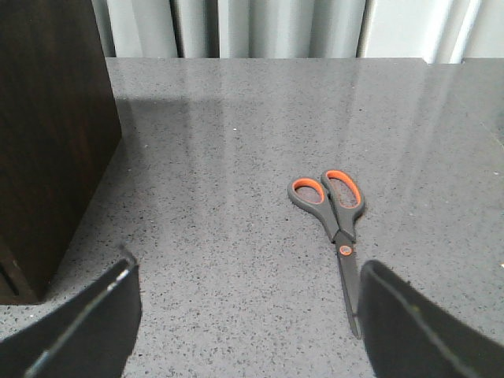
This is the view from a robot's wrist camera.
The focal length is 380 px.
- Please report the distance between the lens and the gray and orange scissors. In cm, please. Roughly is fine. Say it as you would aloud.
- forty centimetres
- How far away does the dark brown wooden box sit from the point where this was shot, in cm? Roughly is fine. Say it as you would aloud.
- thirty-three centimetres
